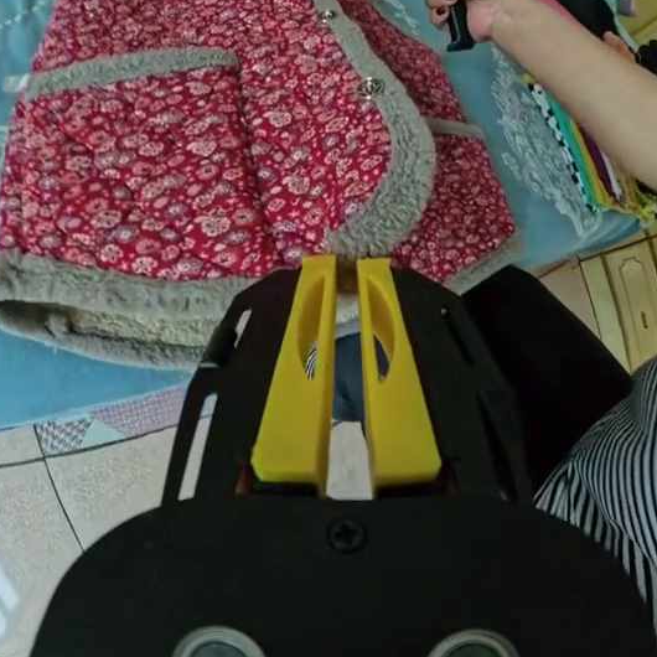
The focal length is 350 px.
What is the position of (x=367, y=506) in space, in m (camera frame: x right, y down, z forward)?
(0.006, 0.031, 0.056)

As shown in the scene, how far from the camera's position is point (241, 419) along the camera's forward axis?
76mm

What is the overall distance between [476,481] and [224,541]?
0.048 metres

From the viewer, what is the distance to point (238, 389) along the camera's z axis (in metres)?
0.082

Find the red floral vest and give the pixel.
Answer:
(217, 113)

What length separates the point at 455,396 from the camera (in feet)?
0.258

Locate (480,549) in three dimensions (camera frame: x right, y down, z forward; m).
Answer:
(0.024, 0.038, 0.049)

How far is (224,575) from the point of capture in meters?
0.048

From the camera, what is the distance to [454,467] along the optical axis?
6.6 cm

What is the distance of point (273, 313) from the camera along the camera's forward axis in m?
0.098

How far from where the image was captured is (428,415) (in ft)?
0.250

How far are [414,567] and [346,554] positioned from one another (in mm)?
11

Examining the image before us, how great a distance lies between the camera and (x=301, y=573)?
0.160ft
